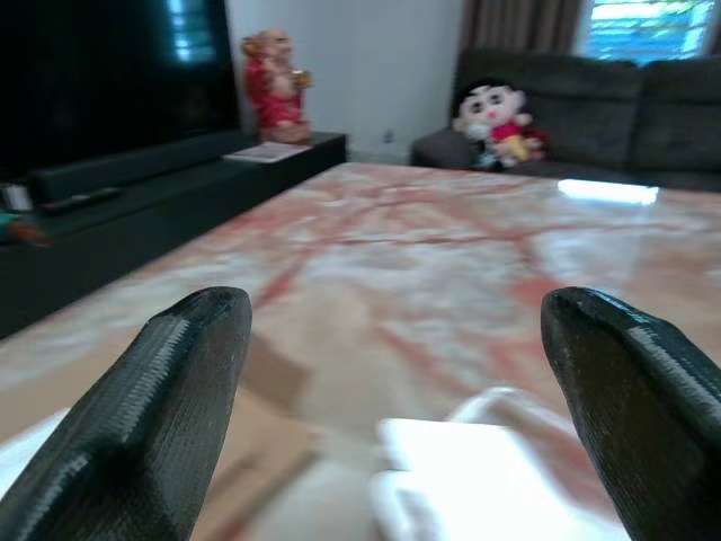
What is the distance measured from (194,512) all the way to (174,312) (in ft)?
0.109

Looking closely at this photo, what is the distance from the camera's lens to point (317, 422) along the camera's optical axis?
0.257 m

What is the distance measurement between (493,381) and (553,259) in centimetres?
21.4

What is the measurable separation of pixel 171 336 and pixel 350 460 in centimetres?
18.5

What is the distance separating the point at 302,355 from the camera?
1.032ft

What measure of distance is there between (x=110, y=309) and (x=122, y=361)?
356 millimetres

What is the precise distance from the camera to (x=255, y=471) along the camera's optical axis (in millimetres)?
220

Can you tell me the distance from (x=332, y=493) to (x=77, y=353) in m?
0.223

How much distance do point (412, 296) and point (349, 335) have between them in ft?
0.255

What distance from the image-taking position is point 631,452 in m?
0.071

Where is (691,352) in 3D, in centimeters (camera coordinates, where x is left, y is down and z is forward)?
(-5.0, 1.2, 6.8)

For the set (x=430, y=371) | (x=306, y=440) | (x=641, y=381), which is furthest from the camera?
(x=430, y=371)

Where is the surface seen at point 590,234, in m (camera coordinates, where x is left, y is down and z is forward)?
(-0.259, -0.040, 0.510)

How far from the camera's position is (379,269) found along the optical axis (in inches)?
17.14

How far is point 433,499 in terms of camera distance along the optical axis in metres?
0.163

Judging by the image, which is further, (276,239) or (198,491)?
(276,239)

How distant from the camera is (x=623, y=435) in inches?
2.86

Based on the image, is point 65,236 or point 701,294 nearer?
point 701,294

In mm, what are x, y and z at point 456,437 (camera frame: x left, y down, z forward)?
(-44, 80, 213)

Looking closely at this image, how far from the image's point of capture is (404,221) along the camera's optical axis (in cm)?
55.7

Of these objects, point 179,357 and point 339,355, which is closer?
point 179,357

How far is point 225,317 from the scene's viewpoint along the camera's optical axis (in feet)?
0.275

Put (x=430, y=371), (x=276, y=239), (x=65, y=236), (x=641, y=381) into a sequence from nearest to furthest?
(x=641, y=381) → (x=430, y=371) → (x=276, y=239) → (x=65, y=236)
